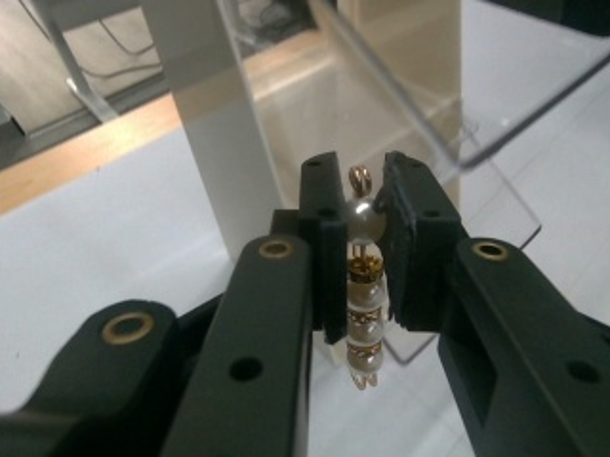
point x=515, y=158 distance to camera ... 39.7cm
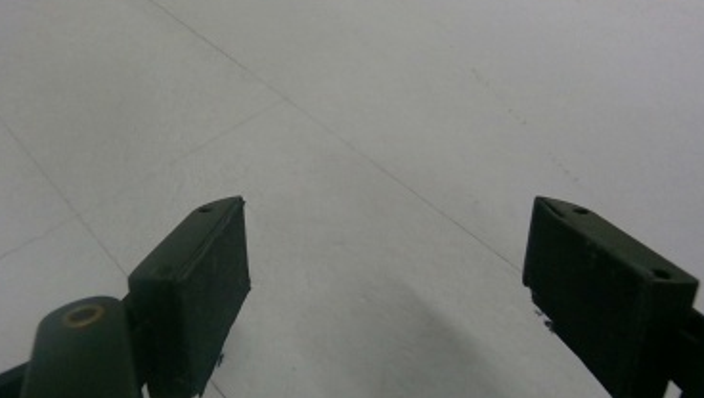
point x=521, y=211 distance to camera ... 16.6cm
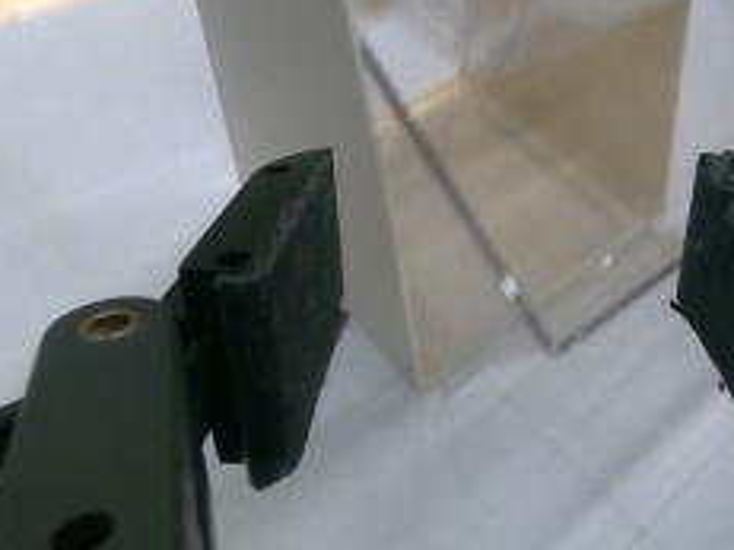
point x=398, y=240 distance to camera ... 20.0cm
